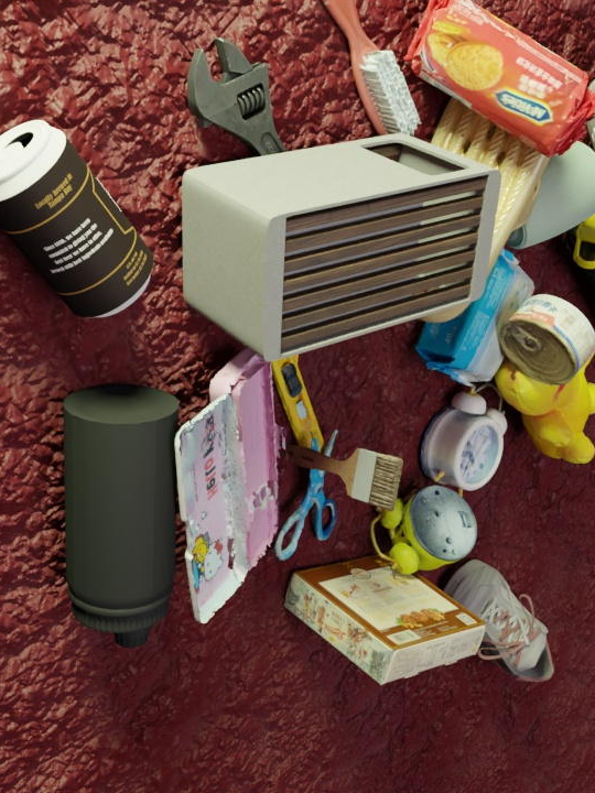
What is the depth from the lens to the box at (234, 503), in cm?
84.6
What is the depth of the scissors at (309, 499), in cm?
97.8
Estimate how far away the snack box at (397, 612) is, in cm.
100.7
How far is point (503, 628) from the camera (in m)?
1.187
